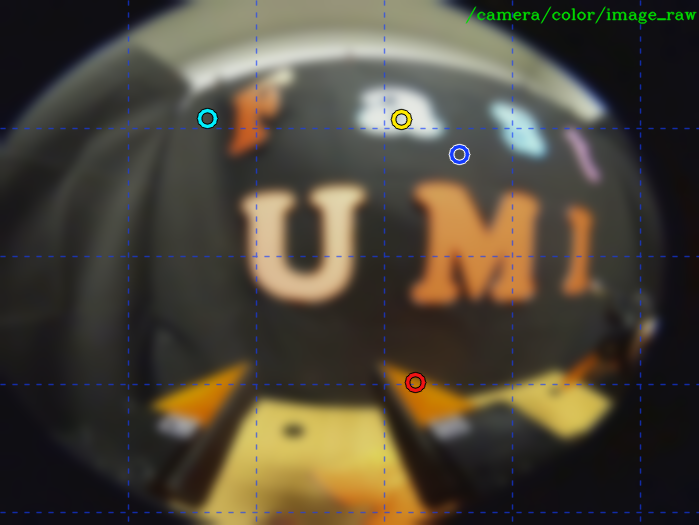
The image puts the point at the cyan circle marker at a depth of 0.546 m.
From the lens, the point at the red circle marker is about 0.115 m away.
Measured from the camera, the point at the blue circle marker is 0.483 m away.
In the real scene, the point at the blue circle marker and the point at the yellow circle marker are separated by 0.184 m, point to point.
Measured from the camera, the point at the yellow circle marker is 0.511 m away.
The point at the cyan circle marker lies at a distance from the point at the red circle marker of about 0.934 m.
